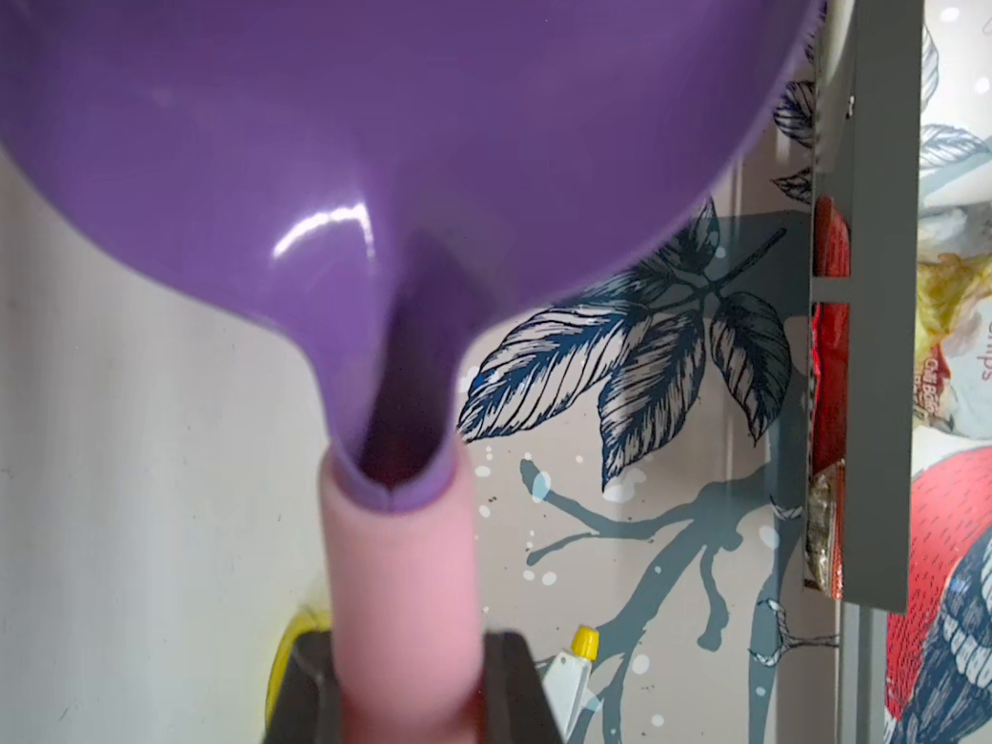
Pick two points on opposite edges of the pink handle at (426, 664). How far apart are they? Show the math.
True size ≈ 1.7 cm
Edges: (336, 671), (481, 661)
Size in pixels = √((481 − 336)² + (671 − 661)²) = 145 px
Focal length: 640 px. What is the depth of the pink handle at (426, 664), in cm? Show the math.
Distance = focal length × true size ÷ size in pixels = 640 × 1.7 ÷ 145 = 7.5 cm
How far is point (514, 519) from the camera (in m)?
0.658
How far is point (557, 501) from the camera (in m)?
0.649
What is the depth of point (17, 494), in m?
0.218
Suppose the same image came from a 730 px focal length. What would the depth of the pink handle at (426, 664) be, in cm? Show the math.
Distance = focal length × true size ÷ size in pixels = 730 × 1.7 ÷ 145 = 8.6 cm
